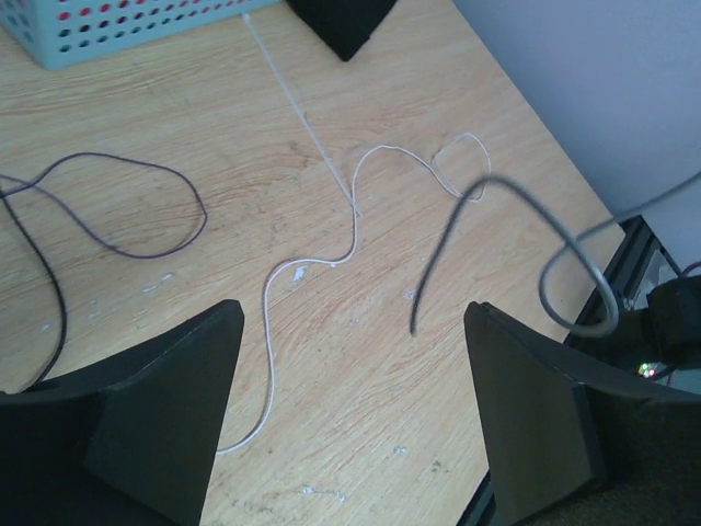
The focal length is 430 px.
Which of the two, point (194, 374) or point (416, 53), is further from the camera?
point (416, 53)

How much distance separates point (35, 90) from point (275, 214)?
198 mm

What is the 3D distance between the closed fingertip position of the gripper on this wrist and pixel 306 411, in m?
0.204

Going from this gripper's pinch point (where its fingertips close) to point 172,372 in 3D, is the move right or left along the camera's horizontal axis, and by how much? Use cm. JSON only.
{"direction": "left", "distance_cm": 3.2}

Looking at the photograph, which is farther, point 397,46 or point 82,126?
point 397,46

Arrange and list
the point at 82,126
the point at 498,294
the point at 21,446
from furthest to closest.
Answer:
the point at 498,294 > the point at 82,126 > the point at 21,446

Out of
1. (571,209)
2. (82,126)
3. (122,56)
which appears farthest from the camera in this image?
(571,209)

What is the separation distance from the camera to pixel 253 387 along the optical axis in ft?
1.033

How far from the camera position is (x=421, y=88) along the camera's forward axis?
0.553 m

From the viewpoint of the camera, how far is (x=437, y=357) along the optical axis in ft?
1.342

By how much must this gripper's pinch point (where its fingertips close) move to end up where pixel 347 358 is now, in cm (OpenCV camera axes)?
(0.3, 6.2, 21.2)

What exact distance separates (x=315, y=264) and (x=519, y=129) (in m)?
0.434

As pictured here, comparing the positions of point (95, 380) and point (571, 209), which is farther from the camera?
point (571, 209)

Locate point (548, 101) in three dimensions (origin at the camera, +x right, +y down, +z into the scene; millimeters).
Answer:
(337, -278, 728)

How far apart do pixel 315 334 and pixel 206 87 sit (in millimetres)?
246

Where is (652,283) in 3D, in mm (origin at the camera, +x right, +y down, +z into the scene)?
(473, 30, 667)

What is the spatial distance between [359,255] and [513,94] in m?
0.440

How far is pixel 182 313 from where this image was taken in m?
0.309

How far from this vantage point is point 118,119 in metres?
0.338

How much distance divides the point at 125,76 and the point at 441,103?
37.7cm

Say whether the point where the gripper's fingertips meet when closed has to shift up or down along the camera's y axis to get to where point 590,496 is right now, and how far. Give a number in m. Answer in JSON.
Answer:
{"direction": "down", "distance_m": 0.021}

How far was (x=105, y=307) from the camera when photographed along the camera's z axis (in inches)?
11.27

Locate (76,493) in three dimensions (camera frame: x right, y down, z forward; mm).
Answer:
(-42, 35, 65)

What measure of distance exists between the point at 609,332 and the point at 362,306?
1.078 ft

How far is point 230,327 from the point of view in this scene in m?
0.134

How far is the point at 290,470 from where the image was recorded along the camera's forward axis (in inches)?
12.08

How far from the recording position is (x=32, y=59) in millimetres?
321
